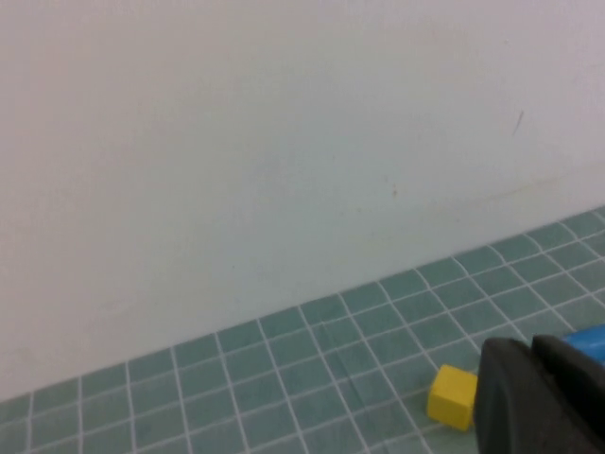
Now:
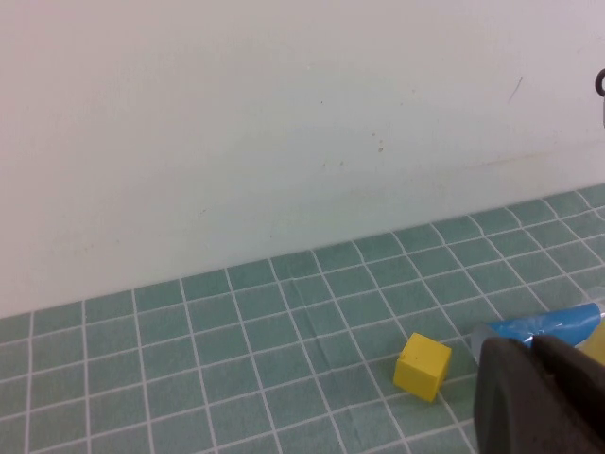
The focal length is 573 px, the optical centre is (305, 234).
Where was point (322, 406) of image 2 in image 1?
[359, 443]
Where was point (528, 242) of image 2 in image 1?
[550, 266]
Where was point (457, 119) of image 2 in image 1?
[462, 155]
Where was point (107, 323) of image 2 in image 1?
[150, 380]
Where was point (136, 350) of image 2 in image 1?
[178, 404]
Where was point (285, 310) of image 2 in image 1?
[318, 354]
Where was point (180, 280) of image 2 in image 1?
[215, 334]
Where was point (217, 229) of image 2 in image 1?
[246, 281]
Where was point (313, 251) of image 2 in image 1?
[340, 294]
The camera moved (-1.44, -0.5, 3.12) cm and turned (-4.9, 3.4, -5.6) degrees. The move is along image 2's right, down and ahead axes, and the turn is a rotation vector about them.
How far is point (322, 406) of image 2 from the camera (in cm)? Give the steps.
Same point in image 1: (359, 443)
Lens distortion: small
Corrected for the turn = (359, 443) rotated by (4.9, -3.4, 5.6) degrees = (306, 391)
Parallax in x = 306 - 322 = -16 px
Pixels from centre = 306 - 305 = 1 px
Depth = (focal length · move right - pixels from centre · move ahead) / parallax = (573 · (-1.44) - 1 · 3.12) / (-16) = (-825.12 - 3.12) / (-16) = -828.24 / (-16) = 51.8 cm
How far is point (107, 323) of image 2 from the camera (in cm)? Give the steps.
Same point in image 1: (150, 380)
Lens distortion: small
Corrected for the turn = (150, 380) rotated by (4.9, -3.4, 5.6) degrees = (105, 314)
Parallax in y = 314 - 323 = -9 px, too small to triangulate
Estimated depth ≈ 61.2 cm
